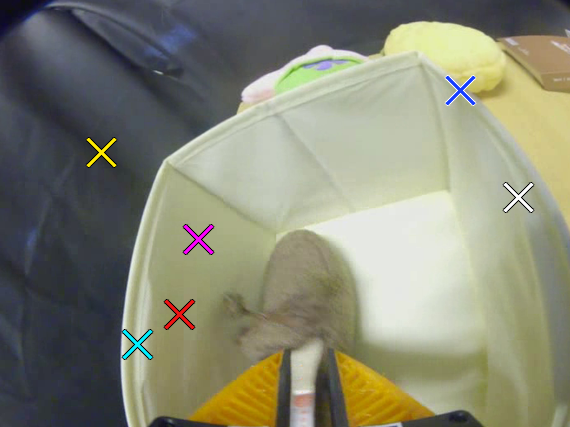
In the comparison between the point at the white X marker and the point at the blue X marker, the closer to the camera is the point at the white X marker.
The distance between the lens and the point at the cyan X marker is 0.118 m.
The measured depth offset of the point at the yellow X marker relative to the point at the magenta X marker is 0.306 m.
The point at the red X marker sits 0.149 m from the camera.
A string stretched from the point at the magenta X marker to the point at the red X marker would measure 0.064 m.
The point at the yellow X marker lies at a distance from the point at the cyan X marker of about 0.559 m.
